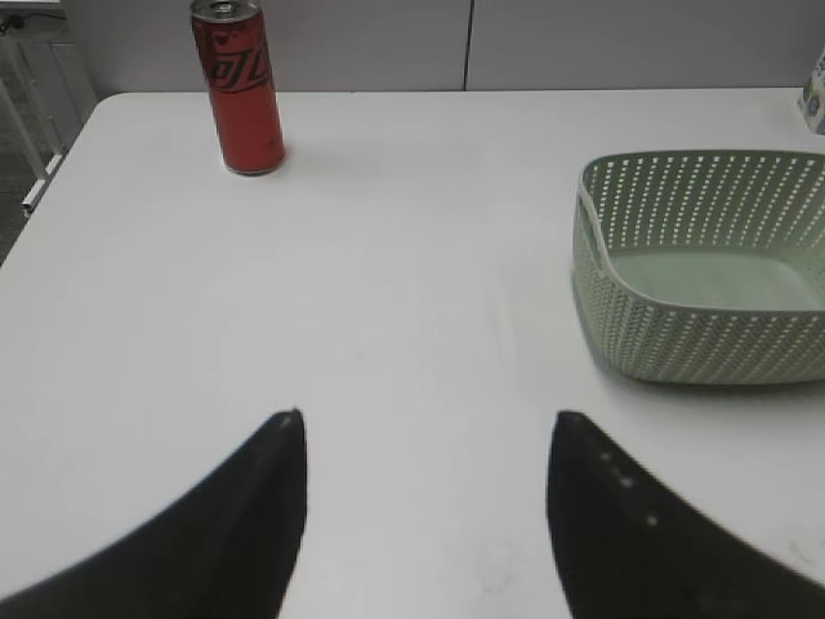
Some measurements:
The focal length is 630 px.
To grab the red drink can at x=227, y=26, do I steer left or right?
The answer is left.

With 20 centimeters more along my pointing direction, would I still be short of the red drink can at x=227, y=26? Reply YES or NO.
YES

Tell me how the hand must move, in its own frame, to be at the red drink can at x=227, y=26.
The gripper should go 14.1 centimeters to the left, 8.7 centimeters up and 40.7 centimeters forward.

